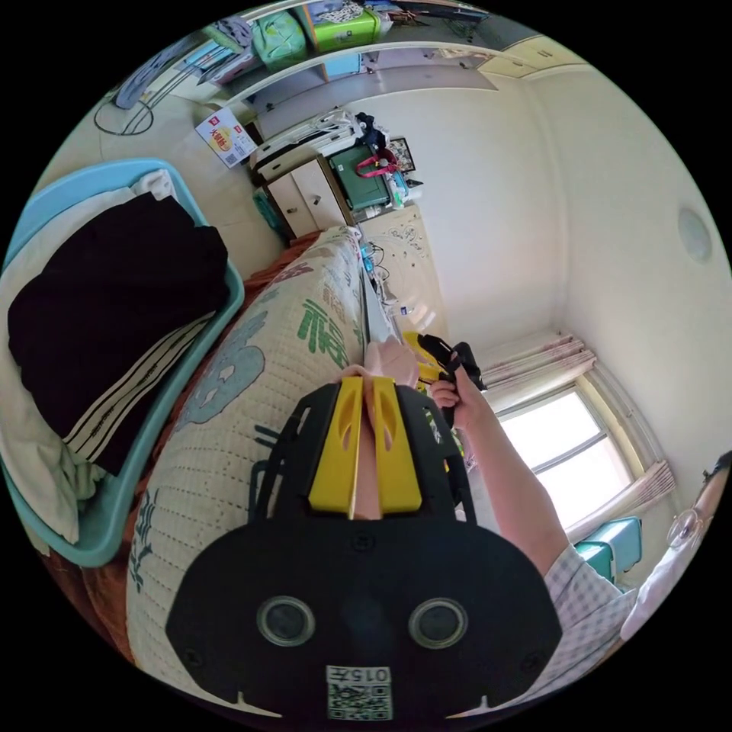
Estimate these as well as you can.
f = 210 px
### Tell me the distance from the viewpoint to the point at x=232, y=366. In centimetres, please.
about 15.8 centimetres

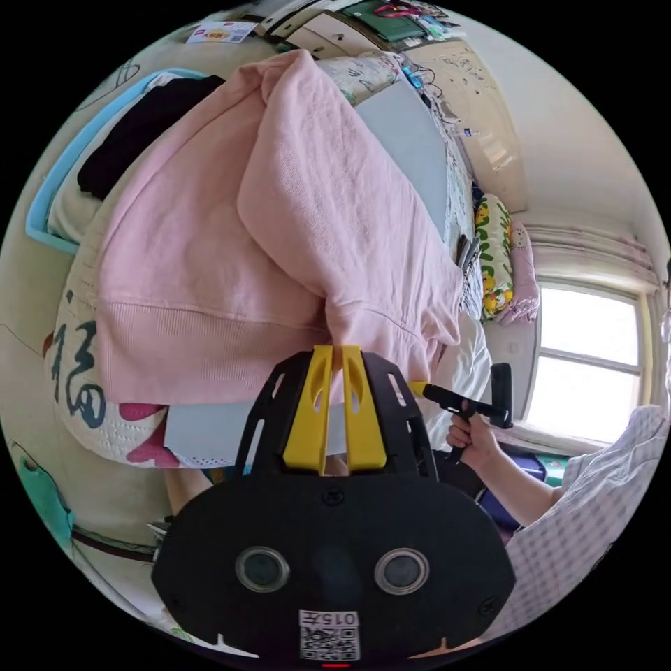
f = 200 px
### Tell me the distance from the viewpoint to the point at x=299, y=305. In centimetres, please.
about 16.5 centimetres

